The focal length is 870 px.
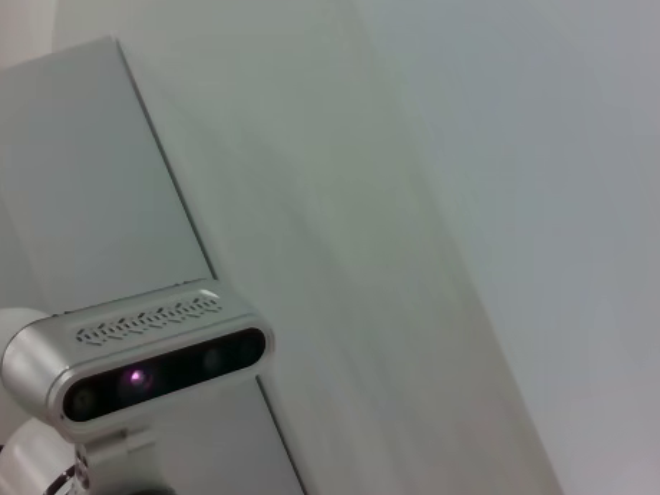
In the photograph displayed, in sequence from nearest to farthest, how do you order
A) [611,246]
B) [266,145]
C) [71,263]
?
1. [611,246]
2. [266,145]
3. [71,263]

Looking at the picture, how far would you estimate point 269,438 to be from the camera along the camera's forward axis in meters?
1.61

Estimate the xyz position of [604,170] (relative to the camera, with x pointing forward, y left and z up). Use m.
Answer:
(0.608, -0.190, 0.054)

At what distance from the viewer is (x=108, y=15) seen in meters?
1.54

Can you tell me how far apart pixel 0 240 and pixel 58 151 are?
7.25 inches

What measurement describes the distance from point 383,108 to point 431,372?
0.34m

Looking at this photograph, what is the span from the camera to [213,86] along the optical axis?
4.246 feet

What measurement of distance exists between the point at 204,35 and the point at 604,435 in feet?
2.64

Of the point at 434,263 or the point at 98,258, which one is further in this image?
the point at 98,258

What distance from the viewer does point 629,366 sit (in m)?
0.67

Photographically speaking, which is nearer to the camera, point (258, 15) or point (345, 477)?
point (258, 15)

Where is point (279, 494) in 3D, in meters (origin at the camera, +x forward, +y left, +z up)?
(1.612, 0.093, -0.451)

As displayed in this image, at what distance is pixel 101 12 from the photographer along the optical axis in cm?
155.8

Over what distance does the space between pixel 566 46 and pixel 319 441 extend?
998 mm

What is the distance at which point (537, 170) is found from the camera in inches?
26.19

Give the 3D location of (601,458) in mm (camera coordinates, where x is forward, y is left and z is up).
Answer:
(741, -226, -175)

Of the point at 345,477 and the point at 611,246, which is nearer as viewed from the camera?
the point at 611,246

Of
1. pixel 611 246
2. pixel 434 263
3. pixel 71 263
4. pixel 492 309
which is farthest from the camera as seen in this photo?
pixel 71 263

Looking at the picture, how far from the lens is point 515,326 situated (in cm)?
76.7

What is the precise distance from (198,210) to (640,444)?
39.04 inches

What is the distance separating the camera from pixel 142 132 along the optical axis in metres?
1.57

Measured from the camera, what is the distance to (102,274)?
60.94 inches

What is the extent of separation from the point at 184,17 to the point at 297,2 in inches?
13.61
